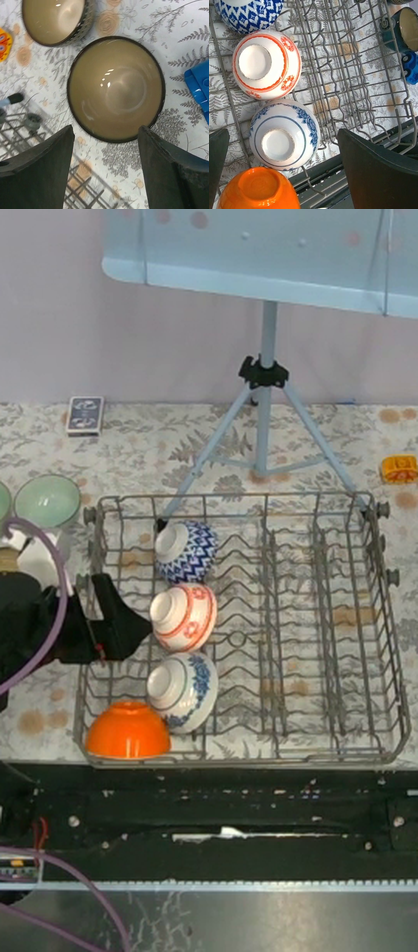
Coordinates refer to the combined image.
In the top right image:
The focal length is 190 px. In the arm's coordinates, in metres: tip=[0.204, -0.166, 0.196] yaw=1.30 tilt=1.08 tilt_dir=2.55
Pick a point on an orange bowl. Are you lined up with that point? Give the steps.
Orange bowl: at (256, 190)
Going straight down, the gripper lands at: (228, 129)
Error right in the picture ≈ 0.016 m
Error up in the picture ≈ -0.075 m
Picture right, in the arm's axes = (cos(yaw), sin(yaw)) = (cos(1.30), sin(1.30)) = (0.267, 0.964)
Picture up, in the arm's axes = (-sin(yaw), cos(yaw)) = (-0.964, 0.267)
Move = error right * picture right + error up * picture up = 0.016 * (0.267, 0.964) + (-0.075) * (-0.964, 0.267) = (0.077, -0.005) m
New position = tip + move = (0.204, -0.166) + (0.077, -0.005) = (0.281, -0.171) m
Distance to move = sqrt(0.077^2 + (-0.005)^2) = 0.077 m
Lined up (within 0.02 m)? 0.077 >= 0.02, so no
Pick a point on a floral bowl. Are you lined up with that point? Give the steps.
Floral bowl: at (283, 135)
Going straight down, the gripper lands at: (228, 129)
Error right in the picture ≈ 0.052 m
Error up in the picture ≈ -0.008 m
Picture right, in the arm's axes = (cos(yaw), sin(yaw)) = (cos(1.30), sin(1.30)) = (0.267, 0.964)
Picture up, in the arm's axes = (-sin(yaw), cos(yaw)) = (-0.964, 0.267)
Move = error right * picture right + error up * picture up = 0.052 * (0.267, 0.964) + (-0.008) * (-0.964, 0.267) = (0.022, 0.048) m
New position = tip + move = (0.204, -0.166) + (0.022, 0.048) = (0.226, -0.118) m
Distance to move = sqrt(0.022^2 + 0.048^2) = 0.053 m
Lined up (within 0.02 m)? 0.053 >= 0.02, so no
